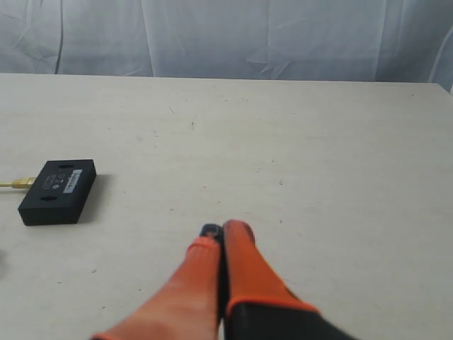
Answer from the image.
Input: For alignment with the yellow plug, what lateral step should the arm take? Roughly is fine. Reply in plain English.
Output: 22 centimetres to the left to line up with the yellow plug.
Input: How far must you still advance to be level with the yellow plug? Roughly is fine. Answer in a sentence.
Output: I'd say 25 centimetres.
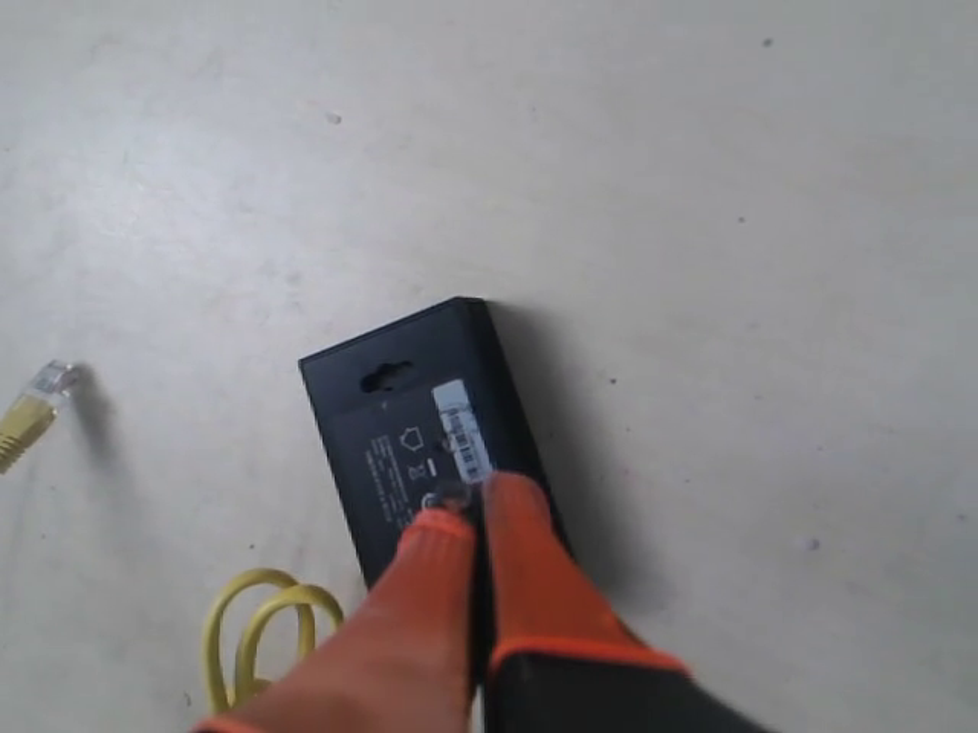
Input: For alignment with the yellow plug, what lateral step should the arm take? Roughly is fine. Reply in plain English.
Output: 15 centimetres to the left to line up with the yellow plug.
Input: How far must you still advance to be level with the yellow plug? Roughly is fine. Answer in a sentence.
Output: I'd say 13 centimetres.
